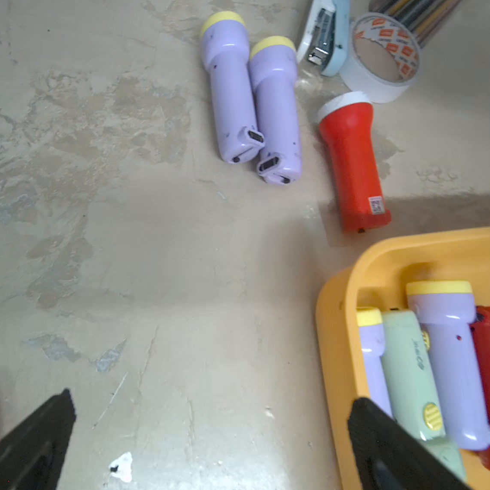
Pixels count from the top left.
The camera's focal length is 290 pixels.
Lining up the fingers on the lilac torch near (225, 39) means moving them zero inches to the right and five inches up.
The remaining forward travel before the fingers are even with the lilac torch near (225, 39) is ten inches.
